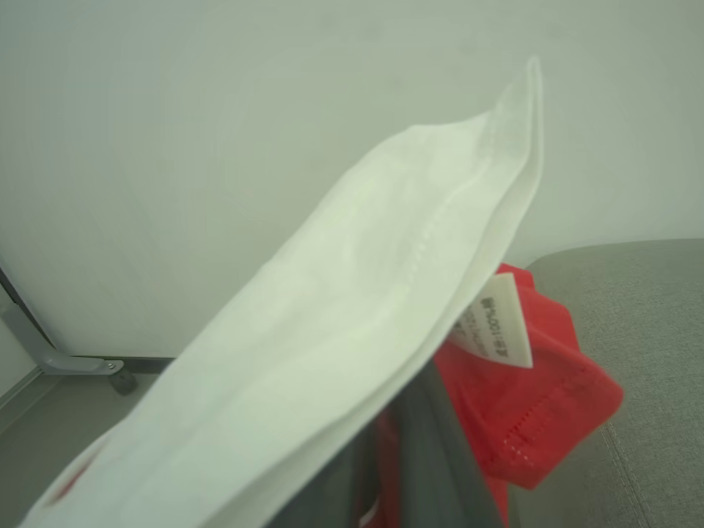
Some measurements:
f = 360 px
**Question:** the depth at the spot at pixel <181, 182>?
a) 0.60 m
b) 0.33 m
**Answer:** a

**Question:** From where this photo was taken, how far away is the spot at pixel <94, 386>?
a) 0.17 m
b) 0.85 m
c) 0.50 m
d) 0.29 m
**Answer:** b

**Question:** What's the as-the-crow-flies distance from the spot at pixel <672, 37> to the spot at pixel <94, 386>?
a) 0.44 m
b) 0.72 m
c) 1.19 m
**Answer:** c

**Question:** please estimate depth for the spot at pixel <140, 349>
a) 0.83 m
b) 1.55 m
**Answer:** a

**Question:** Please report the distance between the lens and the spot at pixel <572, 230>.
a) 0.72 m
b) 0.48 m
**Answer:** b

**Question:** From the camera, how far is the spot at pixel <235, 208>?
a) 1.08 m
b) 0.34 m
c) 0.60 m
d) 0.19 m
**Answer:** c

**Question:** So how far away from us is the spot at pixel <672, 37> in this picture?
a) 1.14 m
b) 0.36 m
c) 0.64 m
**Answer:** b

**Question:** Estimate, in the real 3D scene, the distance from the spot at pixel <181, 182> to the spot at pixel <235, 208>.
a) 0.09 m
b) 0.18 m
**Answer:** a

